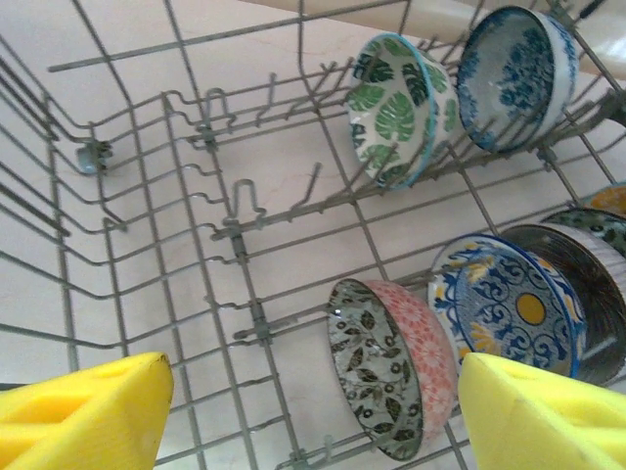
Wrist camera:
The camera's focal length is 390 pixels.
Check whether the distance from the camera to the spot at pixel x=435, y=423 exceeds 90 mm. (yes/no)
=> Yes
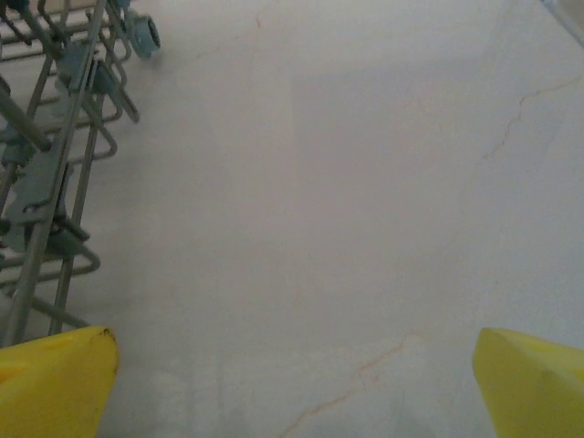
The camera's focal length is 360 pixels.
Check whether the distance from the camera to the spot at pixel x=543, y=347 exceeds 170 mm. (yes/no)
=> No
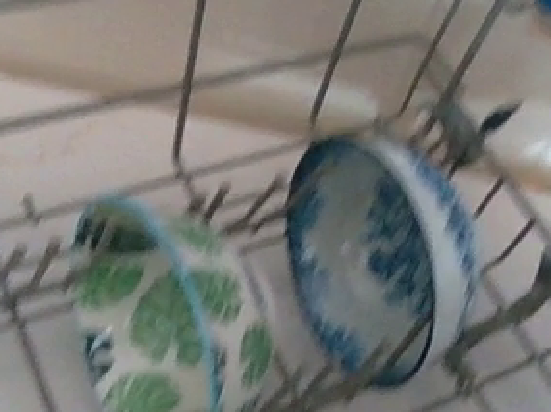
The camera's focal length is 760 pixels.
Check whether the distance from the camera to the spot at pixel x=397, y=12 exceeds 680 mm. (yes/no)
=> No
